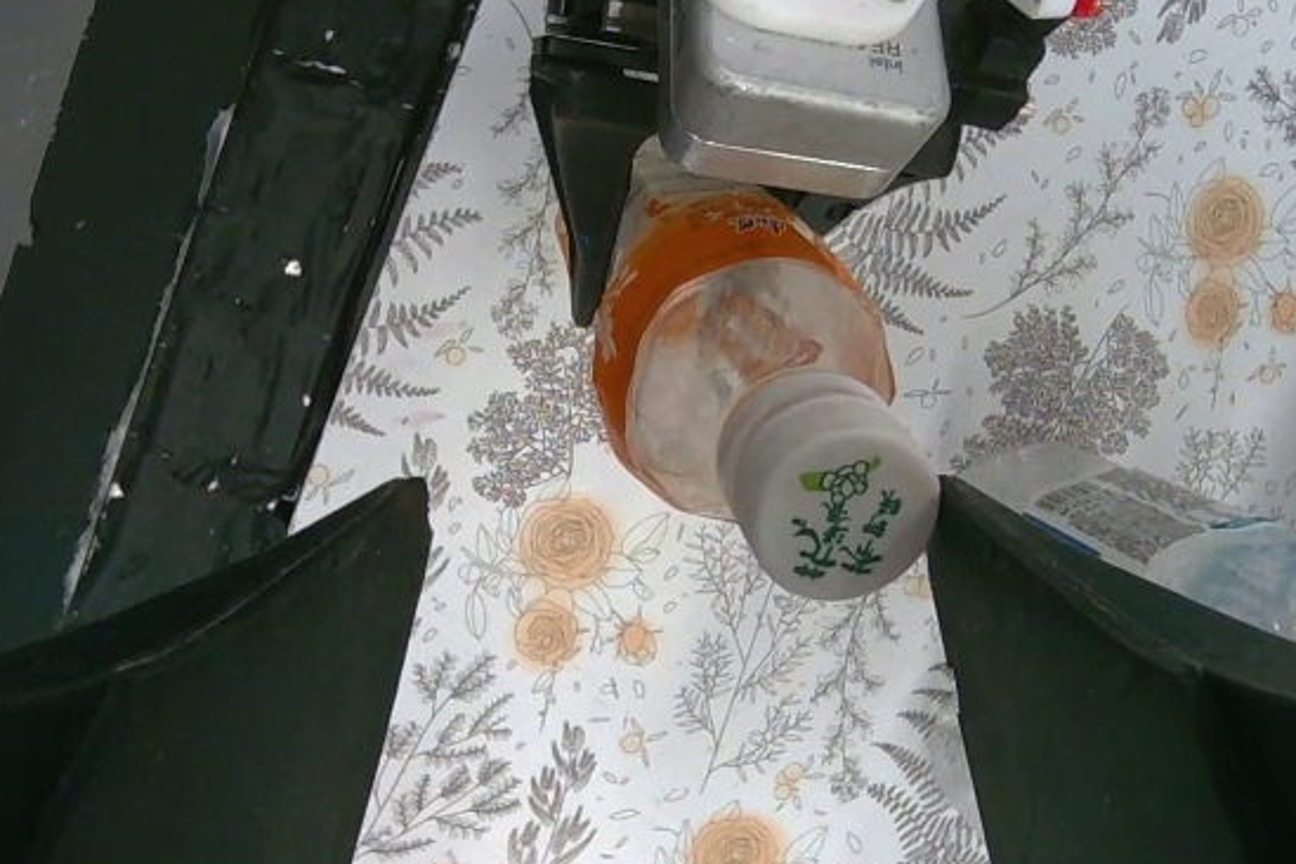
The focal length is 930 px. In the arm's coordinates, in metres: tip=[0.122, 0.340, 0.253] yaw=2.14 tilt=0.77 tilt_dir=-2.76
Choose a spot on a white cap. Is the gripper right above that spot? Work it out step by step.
White cap: pixel (832, 487)
Where the gripper would land: (584, 358)
Gap right in the picture ≈ 0.020 m
Gap up in the picture ≈ 0.006 m, after correcting for the viewing angle (in raw pixels, the point is below the landing spot)
Picture right, in the arm's axes = (cos(yaw), sin(yaw)) = (cos(2.14), sin(2.14)) = (-0.539, 0.842)
Picture up, in the arm's axes = (-sin(yaw), cos(yaw)) = (-0.842, -0.539)
Move = gap right × picture right + gap up × picture up = 0.020 × (-0.539, 0.842) + 0.006 × (-0.842, -0.539) = (-0.016, 0.014) m
New position = tip + move = (0.122, 0.340) + (-0.016, 0.014) = (0.106, 0.354) m
Distance to move = √((-0.016)² + 0.014²) = 0.021 m
Lined up (within 0.02 m)? 0.021 ≥ 0.02, so no
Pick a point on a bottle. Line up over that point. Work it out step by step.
Bottle: pixel (742, 369)
Where the gripper would land: (584, 358)
Gap right in the picture ≈ 0.014 m
Gap up in the picture ≈ 0.020 m
Picture right, in the arm's axes = (cos(yaw), sin(yaw)) = (cos(2.14), sin(2.14)) = (-0.539, 0.842)
Picture up, in the arm's axes = (-sin(yaw), cos(yaw)) = (-0.842, -0.539)
Move = gap right × picture right + gap up × picture up = 0.014 × (-0.539, 0.842) + 0.020 × (-0.842, -0.539) = (-0.024, 0.001) m
New position = tip + move = (0.122, 0.340) + (-0.024, 0.001) = (0.098, 0.341) m
Distance to move = √((-0.024)² + 0.001²) = 0.024 m
Lined up already (within 0.02 m)? 0.024 ≥ 0.02, so no
